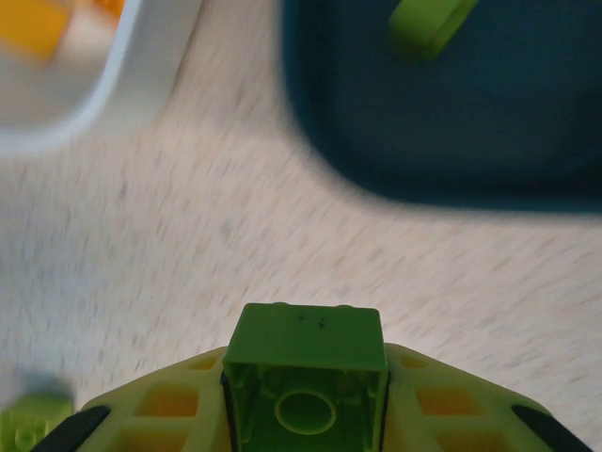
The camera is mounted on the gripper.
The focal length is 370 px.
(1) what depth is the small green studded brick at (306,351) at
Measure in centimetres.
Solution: 7.4 centimetres
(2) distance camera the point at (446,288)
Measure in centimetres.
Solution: 19.2 centimetres
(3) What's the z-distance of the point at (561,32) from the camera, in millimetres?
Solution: 165 millimetres
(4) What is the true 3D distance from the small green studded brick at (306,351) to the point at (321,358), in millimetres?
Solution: 4 millimetres
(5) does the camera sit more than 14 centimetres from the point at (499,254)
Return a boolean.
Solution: true
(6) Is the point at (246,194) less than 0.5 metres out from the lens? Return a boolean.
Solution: true
